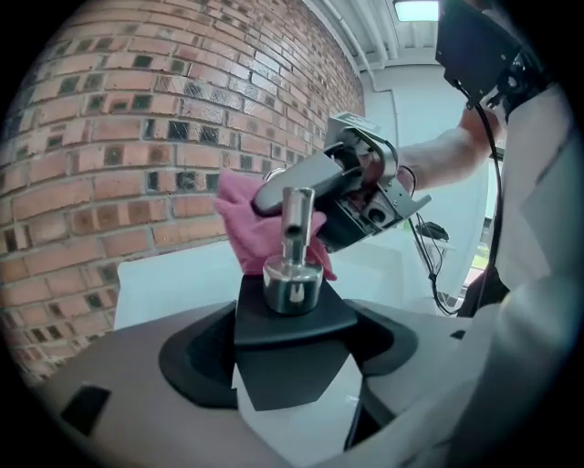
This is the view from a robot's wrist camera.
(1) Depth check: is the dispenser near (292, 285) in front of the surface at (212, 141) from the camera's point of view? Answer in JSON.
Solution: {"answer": true}
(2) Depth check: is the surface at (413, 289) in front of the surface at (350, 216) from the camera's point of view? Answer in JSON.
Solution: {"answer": false}
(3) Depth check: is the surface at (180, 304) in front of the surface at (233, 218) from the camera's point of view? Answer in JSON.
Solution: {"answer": false}
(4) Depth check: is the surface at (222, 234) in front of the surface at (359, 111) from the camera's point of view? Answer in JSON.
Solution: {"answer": true}
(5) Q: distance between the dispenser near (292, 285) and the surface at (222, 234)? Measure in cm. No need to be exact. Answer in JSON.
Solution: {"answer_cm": 37}
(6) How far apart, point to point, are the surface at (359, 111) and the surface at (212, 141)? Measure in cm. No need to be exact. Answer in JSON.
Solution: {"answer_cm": 171}
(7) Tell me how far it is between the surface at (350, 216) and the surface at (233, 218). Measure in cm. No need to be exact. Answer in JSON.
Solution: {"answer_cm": 12}
